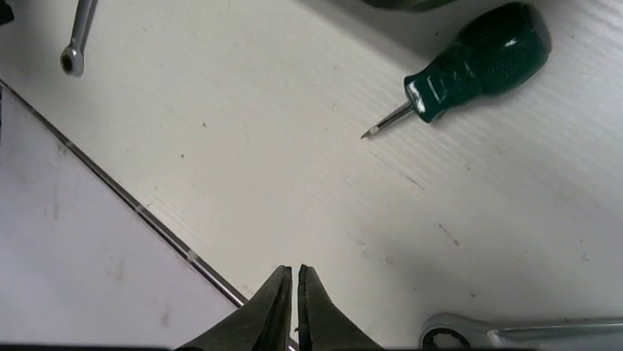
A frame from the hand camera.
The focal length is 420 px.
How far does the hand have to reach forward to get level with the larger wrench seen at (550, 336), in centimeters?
Approximately 1.4 centimeters.

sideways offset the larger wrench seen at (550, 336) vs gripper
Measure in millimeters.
131 millimeters right.

